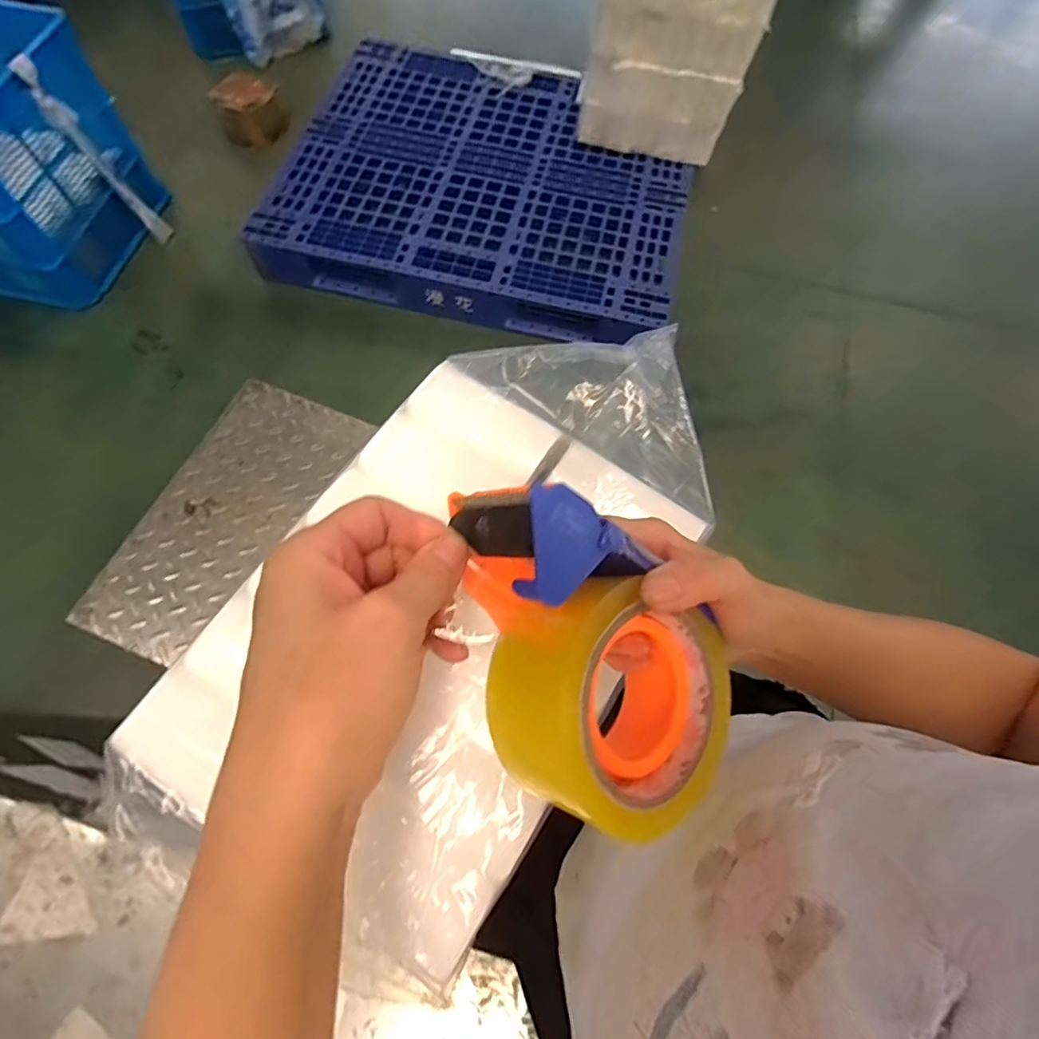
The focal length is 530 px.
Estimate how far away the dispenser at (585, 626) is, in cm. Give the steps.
Edge pixels: (562, 484), (628, 842)
Physical size ≈ 15.4 cm
Apparent size = √((628 − 562)² + (842 − 484)²) = 364 px
Distance from the camera = focal length × physical size ÷ apparent size = 530 × 15.4 ÷ 364 = 22.4 cm
